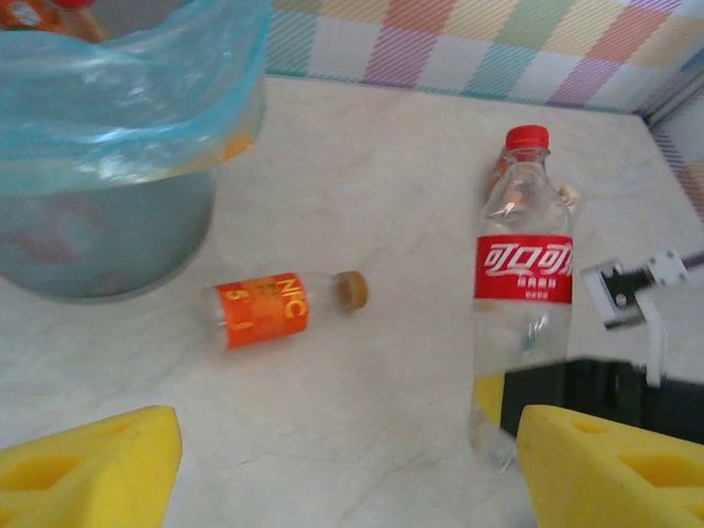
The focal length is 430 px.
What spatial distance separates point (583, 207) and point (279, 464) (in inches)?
21.93

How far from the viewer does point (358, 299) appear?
42.8 centimetres

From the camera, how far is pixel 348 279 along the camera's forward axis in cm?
42.6

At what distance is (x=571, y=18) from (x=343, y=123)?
1.212 ft

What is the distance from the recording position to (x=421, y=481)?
0.402 meters

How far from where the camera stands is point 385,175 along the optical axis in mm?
562

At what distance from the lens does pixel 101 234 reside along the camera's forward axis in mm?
287

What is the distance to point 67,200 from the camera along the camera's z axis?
0.794 ft

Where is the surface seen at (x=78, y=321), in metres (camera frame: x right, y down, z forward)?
(-0.239, 0.050, 0.384)

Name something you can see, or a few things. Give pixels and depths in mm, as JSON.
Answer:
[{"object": "orange-labelled bottle", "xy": [270, 309], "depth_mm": 372}]

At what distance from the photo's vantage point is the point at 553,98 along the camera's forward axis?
2.482 ft

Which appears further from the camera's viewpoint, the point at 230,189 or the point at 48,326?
the point at 230,189

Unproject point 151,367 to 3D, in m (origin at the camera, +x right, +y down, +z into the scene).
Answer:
(-0.173, 0.091, 0.383)

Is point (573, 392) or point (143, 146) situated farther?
point (573, 392)

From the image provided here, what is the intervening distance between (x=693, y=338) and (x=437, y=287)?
0.383 m

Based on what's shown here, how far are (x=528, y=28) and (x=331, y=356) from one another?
0.550m

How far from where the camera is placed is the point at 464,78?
682 mm
